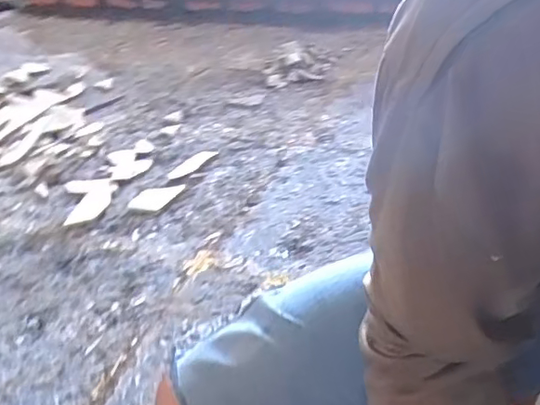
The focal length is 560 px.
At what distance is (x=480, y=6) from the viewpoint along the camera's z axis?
18.2 centimetres

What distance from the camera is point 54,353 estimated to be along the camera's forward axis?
2.871ft

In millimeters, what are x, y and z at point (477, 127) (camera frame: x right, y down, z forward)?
(74, -27, 199)

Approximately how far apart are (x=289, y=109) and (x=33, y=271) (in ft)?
2.83

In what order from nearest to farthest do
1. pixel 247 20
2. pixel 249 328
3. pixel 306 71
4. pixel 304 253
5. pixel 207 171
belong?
pixel 249 328 → pixel 304 253 → pixel 207 171 → pixel 306 71 → pixel 247 20

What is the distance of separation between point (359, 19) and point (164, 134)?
118.6 cm

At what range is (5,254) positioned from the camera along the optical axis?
3.674 ft

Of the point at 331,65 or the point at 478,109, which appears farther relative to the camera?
the point at 331,65

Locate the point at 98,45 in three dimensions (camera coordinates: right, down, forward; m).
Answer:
(-0.715, -0.655, 2.354)

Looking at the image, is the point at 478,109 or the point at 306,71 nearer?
the point at 478,109

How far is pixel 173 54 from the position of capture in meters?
2.20

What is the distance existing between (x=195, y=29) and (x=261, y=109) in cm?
111.8

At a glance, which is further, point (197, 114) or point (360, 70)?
point (360, 70)

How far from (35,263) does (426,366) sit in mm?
910

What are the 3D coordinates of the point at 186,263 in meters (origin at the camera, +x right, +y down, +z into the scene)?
(-0.155, 0.113, 1.040)

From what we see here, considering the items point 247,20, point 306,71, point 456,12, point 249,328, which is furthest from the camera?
point 247,20

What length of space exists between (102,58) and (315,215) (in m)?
1.40

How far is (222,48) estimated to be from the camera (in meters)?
2.25

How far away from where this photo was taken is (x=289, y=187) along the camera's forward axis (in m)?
1.24

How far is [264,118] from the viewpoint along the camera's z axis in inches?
62.41

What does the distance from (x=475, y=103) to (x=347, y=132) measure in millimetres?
1280

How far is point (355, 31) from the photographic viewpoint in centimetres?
221.7

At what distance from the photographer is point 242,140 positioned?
58.08 inches
